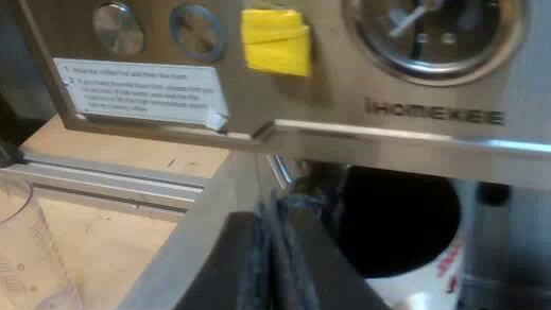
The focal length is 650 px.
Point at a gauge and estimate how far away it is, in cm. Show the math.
Location: (434, 9)
Edge pixels: (346, 3), (520, 3)
Size in the image = 520 − 346 = 174 px
Real size ≈ 4.4 cm
Distance = focal length × real size ÷ size in the image = 650 × 4.4 ÷ 174 = 16.4 cm
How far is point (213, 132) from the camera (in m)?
0.22
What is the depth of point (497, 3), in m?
0.16
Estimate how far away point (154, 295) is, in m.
0.42
